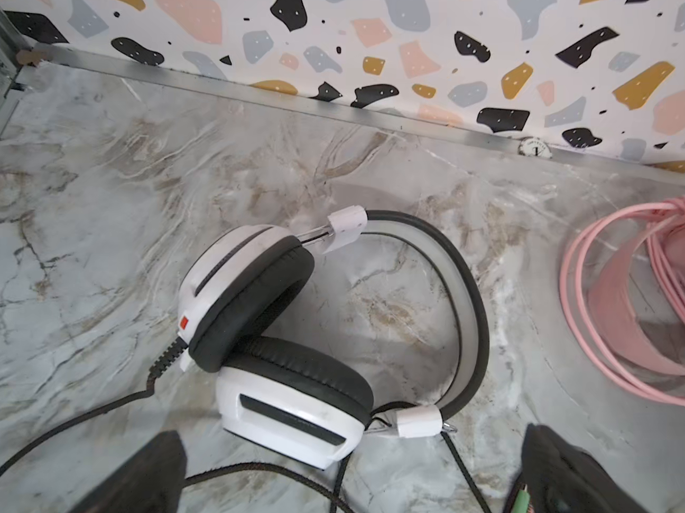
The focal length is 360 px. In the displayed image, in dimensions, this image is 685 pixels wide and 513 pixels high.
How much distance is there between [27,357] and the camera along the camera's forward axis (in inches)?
10.75

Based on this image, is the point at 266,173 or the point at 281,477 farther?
the point at 266,173

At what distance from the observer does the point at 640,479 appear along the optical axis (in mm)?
290

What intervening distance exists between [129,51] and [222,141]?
14.5 centimetres

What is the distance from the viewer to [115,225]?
0.31 meters

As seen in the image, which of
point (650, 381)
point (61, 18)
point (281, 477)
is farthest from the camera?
point (61, 18)

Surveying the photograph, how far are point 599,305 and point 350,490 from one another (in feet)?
0.88

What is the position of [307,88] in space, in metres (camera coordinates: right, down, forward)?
(-0.038, -0.174, 0.392)

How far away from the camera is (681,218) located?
313 mm

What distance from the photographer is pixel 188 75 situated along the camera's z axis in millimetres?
386

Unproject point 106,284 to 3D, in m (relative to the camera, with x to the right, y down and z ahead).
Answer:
(-0.190, 0.021, 0.296)

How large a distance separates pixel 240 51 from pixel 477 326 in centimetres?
33.5

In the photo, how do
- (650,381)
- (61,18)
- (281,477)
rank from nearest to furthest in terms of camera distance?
(281,477) < (650,381) < (61,18)

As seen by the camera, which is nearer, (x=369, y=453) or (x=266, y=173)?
(x=369, y=453)

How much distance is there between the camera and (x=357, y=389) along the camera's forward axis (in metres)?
0.21

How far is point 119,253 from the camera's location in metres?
0.30

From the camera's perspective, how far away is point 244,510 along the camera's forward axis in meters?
0.26

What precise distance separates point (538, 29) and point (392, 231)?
0.21m

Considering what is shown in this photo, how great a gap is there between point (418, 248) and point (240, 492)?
22.9cm

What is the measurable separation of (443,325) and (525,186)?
178mm

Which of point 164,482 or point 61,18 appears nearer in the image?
point 164,482

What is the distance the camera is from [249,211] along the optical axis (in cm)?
32.9

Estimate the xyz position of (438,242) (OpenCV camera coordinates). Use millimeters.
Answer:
(85, -11, 307)
